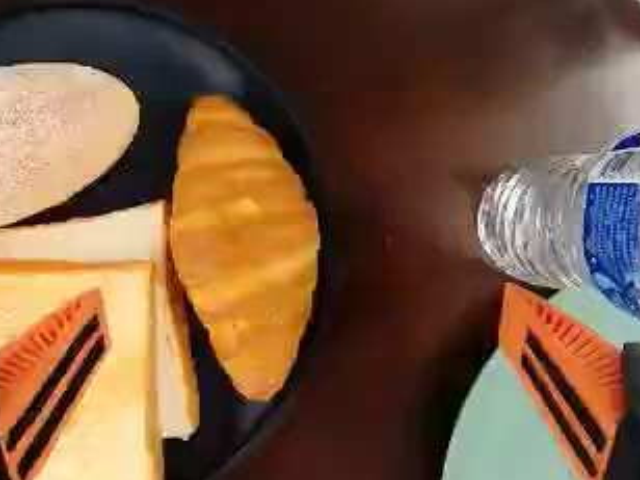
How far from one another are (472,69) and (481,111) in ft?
0.076

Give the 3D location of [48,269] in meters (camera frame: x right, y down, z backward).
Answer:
(-0.121, 0.013, -0.220)

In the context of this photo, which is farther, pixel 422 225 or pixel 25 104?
pixel 422 225

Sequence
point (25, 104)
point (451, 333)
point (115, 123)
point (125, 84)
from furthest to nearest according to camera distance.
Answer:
1. point (451, 333)
2. point (125, 84)
3. point (115, 123)
4. point (25, 104)

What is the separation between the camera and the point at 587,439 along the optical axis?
136 millimetres

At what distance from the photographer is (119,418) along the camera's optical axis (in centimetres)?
22.0

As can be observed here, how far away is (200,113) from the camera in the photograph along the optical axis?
22.8 centimetres

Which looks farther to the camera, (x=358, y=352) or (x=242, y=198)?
(x=358, y=352)

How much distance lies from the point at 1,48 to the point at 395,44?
20.6 cm

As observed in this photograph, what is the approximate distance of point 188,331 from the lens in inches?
9.79

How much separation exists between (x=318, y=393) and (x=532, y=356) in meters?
0.128

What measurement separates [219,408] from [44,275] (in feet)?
0.346

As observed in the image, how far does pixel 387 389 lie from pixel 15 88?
0.225 meters

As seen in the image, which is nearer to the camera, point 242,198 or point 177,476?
point 242,198

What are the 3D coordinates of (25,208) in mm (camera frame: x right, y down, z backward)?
(-132, -14, -218)

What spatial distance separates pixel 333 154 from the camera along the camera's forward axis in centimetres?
25.9

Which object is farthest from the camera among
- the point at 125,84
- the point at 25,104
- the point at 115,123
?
the point at 125,84

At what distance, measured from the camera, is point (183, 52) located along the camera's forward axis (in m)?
0.241

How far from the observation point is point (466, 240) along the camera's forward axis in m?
0.266

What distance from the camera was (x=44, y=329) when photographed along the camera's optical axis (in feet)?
0.482

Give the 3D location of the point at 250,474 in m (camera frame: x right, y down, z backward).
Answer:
(-0.036, 0.118, -0.266)

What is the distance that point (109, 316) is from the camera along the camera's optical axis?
0.219 metres
